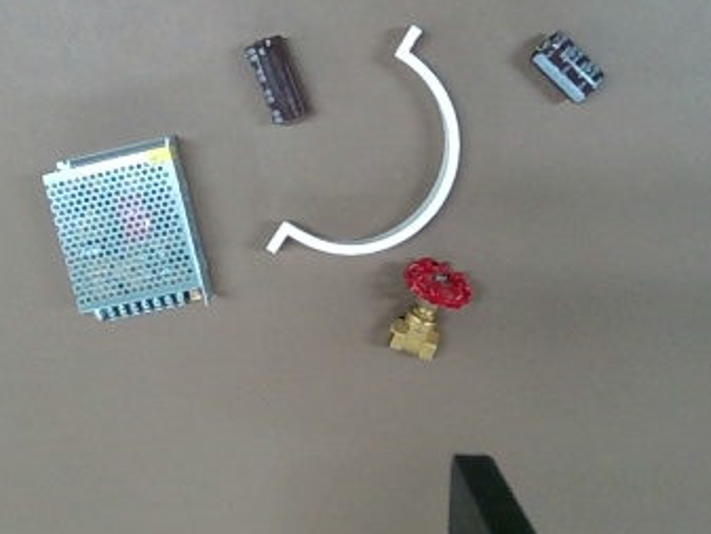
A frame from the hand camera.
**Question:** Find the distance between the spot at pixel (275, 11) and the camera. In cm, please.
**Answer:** 59.8

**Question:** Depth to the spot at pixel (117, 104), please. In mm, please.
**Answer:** 608

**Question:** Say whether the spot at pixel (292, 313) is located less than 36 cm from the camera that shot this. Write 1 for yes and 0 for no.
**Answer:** 0

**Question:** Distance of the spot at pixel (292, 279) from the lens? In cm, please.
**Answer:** 64.7

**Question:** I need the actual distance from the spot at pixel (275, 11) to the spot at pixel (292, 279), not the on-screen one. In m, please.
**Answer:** 0.207

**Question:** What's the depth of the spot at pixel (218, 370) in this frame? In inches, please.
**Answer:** 26.0

